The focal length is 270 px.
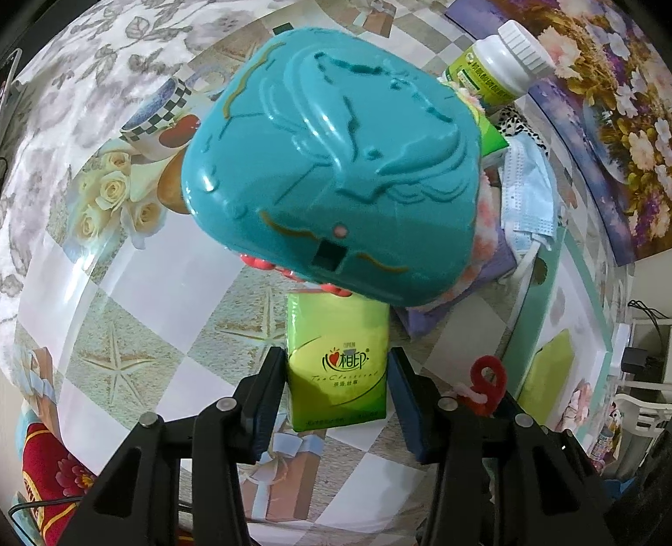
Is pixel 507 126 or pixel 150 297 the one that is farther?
pixel 507 126

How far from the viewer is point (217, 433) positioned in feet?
0.200

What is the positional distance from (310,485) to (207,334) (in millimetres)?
113

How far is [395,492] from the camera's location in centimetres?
14.3

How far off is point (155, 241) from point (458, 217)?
13.4 centimetres

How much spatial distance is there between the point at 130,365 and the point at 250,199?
0.125m

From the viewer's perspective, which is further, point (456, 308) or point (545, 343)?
point (545, 343)

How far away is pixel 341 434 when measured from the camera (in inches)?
5.47

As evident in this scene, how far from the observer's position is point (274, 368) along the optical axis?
0.326ft

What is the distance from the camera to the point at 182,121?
0.395 ft

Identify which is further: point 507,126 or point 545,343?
point 545,343

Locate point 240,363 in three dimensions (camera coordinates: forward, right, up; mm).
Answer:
(127, -50, -46)

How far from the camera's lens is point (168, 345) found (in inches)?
4.52

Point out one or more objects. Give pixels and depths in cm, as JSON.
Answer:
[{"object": "teal plastic case", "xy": [331, 161], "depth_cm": 5.4}, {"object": "green tissue pack", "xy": [335, 331], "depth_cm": 11.0}]

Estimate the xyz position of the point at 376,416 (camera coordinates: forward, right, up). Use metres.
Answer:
(0.113, 0.020, -0.068)

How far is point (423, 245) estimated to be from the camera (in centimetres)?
6.1

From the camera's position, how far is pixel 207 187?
1.91 inches
